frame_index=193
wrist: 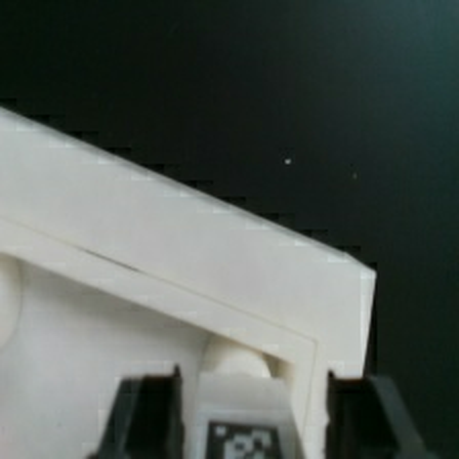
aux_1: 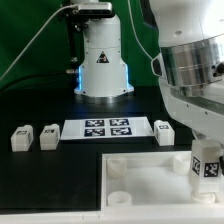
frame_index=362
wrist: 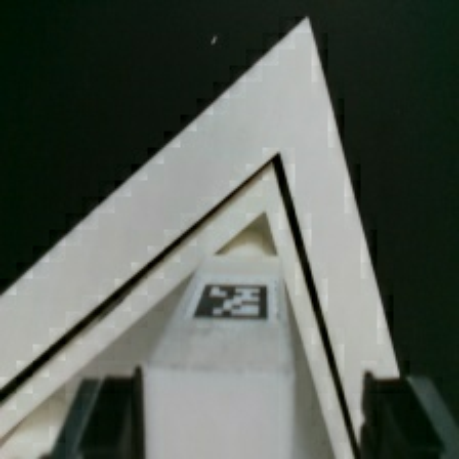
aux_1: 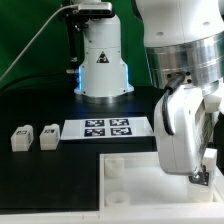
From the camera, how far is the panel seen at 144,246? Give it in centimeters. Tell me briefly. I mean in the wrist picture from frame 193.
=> About 12.0 cm.
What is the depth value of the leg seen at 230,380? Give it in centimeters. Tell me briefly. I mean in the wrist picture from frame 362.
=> Looks like 6.2 cm.
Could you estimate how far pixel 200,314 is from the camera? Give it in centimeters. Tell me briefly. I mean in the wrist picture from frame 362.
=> It's about 7.2 cm away.
